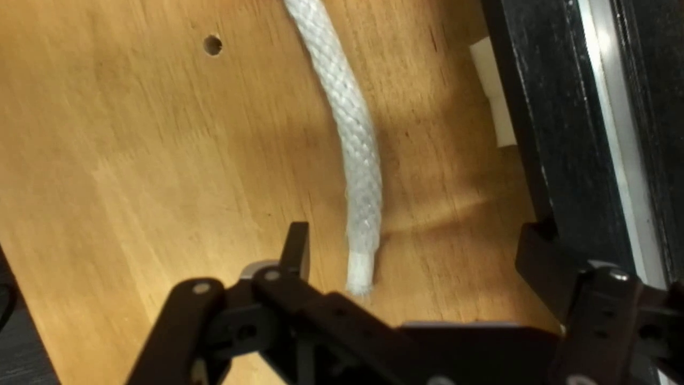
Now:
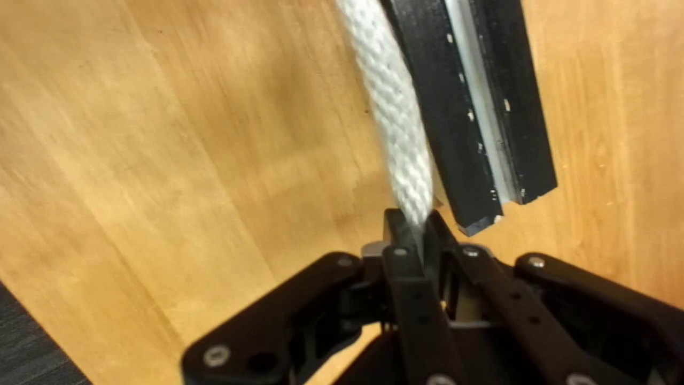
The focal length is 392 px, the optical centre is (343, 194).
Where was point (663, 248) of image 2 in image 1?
out of view
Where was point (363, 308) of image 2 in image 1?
on the gripper
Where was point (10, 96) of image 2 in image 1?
[126, 256]
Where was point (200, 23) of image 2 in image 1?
[308, 210]
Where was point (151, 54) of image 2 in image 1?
[255, 234]
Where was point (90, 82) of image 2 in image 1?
[195, 252]
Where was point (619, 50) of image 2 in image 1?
out of view
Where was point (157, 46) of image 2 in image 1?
[263, 227]
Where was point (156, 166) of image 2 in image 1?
hidden
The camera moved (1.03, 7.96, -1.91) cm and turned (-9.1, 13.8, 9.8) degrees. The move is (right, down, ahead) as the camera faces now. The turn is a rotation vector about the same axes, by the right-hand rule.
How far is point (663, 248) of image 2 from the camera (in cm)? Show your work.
In image 1: out of view, so can't triangulate
Depth ≈ 37.9 cm
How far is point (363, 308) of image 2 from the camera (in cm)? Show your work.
In image 1: it moves with the camera, so can't triangulate
Depth ≈ 12.2 cm
